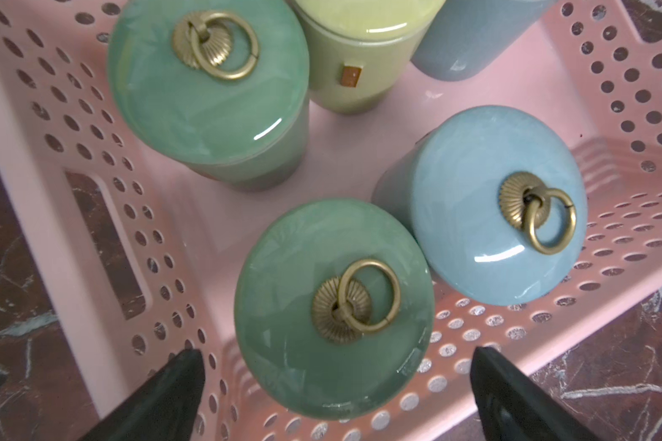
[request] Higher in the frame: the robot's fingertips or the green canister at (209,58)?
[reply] the green canister at (209,58)
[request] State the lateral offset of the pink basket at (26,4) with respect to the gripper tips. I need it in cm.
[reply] left by 15.0 cm
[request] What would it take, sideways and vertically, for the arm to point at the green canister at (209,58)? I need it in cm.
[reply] left by 4.7 cm, up by 8.4 cm
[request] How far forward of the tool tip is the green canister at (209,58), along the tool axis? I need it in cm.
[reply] approx. 5.2 cm
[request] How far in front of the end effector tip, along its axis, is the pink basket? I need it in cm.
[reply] approx. 10.0 cm
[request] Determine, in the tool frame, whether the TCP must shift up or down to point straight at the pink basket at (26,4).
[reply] up
